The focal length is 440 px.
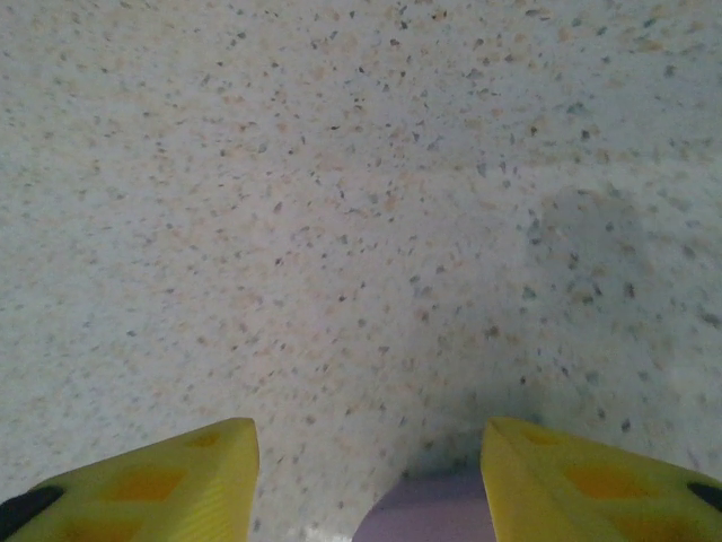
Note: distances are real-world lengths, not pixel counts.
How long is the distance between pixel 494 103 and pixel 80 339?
19.9 cm

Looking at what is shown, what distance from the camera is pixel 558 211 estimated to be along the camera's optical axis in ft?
0.375

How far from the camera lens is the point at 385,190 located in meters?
0.134

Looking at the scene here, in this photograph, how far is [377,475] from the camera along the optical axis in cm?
14.1

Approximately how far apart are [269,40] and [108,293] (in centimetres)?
12.4

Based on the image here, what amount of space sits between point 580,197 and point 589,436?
62 mm

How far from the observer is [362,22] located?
0.437ft

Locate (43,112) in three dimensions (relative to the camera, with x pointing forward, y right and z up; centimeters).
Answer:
(20.1, -14.7, 7.5)

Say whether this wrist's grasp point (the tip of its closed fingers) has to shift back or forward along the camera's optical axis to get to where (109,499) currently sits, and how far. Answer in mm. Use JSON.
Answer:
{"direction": "back", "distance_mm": 31}

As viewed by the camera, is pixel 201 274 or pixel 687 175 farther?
pixel 201 274

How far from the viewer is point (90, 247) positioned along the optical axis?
0.633 ft

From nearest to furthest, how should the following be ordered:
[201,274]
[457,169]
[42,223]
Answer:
[457,169]
[201,274]
[42,223]

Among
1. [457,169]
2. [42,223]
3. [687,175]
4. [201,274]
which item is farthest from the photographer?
[42,223]

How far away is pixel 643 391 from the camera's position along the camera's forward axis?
0.109 m

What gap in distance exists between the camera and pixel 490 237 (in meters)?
0.122

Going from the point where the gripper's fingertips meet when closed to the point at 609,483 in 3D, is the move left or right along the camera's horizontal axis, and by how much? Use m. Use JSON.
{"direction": "right", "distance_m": 0.038}

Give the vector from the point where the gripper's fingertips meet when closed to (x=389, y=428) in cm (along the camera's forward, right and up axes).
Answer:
(4.5, 0.7, -1.3)

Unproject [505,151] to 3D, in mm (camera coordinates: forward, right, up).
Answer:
(119, 39, 33)

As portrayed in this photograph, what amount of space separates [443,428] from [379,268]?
5.2 centimetres

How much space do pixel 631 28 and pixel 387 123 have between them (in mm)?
65

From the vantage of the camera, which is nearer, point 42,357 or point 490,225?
point 490,225

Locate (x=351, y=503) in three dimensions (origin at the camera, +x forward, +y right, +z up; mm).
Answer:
(146, -4, -75)

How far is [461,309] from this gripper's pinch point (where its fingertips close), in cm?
5.0

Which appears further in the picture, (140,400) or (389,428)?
(140,400)

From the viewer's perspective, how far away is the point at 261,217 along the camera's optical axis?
15.3 centimetres

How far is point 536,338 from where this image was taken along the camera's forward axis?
118 millimetres

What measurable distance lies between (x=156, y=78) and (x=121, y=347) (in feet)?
0.366
